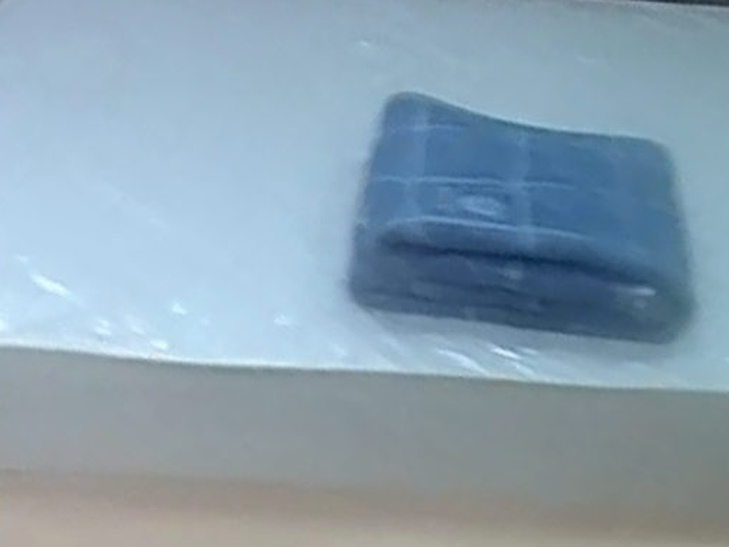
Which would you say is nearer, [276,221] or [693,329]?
[693,329]

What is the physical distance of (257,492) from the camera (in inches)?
62.96

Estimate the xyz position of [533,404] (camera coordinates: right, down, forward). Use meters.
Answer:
(0.241, 0.187, 1.568)

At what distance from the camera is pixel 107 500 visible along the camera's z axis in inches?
63.68

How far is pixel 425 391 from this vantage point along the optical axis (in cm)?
155.1

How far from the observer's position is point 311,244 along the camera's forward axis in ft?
5.762

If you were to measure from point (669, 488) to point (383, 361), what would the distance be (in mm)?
457

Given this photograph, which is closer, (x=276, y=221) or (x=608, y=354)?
(x=608, y=354)

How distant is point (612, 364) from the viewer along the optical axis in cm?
156.5

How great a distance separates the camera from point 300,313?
1.645 m

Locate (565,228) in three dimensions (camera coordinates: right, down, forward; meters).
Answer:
(0.281, -0.063, 1.552)

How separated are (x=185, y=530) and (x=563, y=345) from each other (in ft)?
1.962

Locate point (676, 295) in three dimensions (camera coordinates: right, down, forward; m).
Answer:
(0.438, 0.030, 1.541)

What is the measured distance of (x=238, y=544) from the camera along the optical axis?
1550mm

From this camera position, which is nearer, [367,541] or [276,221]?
[367,541]

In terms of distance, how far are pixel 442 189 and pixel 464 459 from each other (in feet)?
1.287

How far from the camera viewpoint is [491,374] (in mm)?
1549

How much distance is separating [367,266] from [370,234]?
0.055m

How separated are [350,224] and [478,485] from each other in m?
0.449

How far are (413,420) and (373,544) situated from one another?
182 millimetres

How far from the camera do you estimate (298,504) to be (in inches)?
62.17
